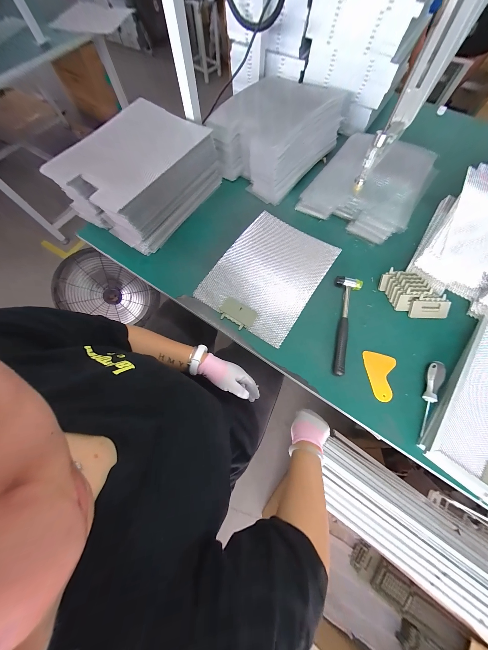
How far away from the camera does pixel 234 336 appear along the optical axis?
0.485 metres

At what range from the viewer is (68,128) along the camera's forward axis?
1753 millimetres

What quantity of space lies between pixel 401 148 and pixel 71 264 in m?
1.276

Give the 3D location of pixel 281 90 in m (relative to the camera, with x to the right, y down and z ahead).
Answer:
(0.109, -0.690, 0.604)

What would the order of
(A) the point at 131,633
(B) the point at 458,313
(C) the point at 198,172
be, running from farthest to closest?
1. (C) the point at 198,172
2. (B) the point at 458,313
3. (A) the point at 131,633

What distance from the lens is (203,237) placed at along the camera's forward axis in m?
0.634

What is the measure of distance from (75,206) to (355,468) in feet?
3.366

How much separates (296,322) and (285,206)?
39.4 centimetres

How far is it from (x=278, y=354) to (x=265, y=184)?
19.56 inches

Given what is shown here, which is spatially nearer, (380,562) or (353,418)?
(353,418)

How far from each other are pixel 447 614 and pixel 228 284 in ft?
3.704

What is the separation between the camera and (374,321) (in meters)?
0.495

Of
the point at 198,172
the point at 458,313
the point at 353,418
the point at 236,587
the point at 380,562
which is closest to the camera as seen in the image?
the point at 236,587

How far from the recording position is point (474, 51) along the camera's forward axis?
4.357 feet

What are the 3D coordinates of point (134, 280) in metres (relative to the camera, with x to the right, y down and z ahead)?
(-0.563, -0.230, 1.054)

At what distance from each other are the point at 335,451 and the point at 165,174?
31.96 inches

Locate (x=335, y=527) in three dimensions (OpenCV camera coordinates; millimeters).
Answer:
(312, 691, 703)

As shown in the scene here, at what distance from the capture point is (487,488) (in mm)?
351

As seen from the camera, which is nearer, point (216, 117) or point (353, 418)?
point (353, 418)

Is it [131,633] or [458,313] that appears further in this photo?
[458,313]

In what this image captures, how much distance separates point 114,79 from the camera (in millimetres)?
1268

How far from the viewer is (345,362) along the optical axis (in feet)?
1.501

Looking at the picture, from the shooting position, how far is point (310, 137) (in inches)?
22.35
